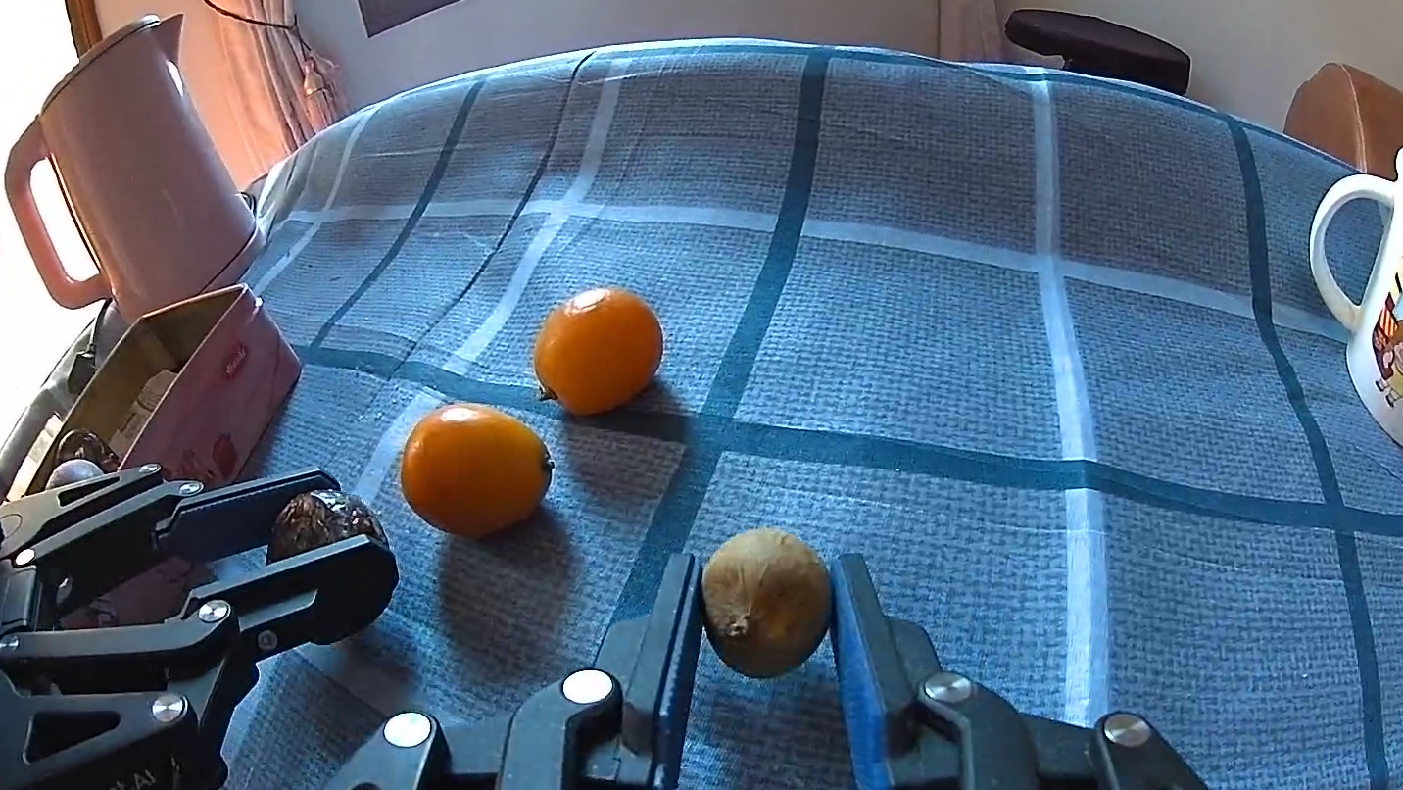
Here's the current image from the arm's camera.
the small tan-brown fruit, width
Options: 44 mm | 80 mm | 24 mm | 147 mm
24 mm
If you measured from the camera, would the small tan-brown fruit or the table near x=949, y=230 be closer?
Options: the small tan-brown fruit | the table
the small tan-brown fruit
